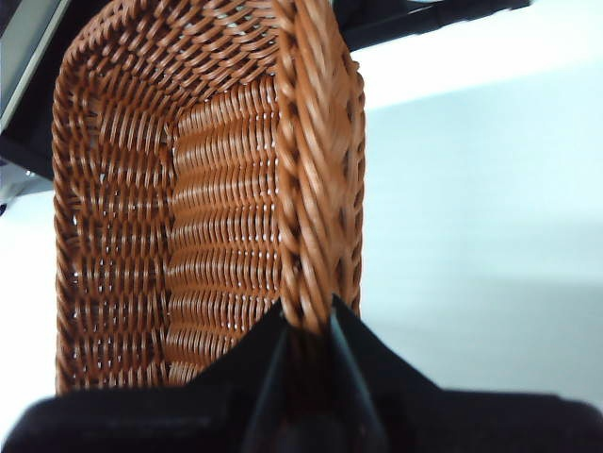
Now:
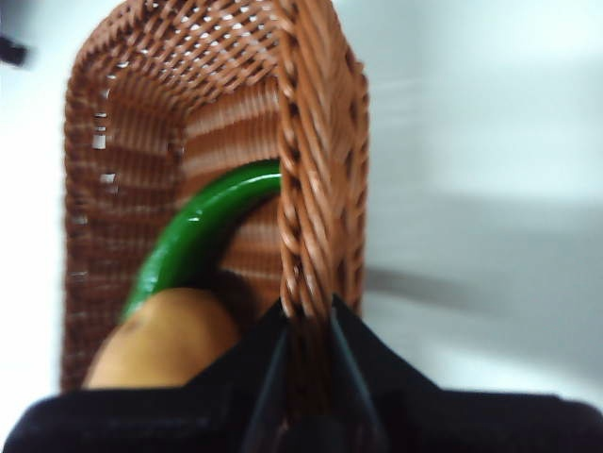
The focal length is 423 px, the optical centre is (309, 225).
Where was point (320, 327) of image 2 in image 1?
moved
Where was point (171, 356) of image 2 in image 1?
hidden
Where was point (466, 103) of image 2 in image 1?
[409, 275]
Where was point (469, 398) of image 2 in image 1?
on the gripper
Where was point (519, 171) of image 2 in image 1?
[438, 324]
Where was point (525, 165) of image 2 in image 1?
[441, 321]
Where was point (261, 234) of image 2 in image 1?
hidden
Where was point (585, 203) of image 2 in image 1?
[475, 349]
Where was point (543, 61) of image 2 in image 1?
[454, 256]
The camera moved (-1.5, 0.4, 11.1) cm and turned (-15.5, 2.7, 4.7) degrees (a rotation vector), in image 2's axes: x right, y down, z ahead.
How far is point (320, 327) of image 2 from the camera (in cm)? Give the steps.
In image 1: it moved, so can't triangulate
Depth by eye ≈ 11.2 cm
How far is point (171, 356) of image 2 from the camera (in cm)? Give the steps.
In image 1: hidden, so can't triangulate
Depth by eye ≈ 16.7 cm
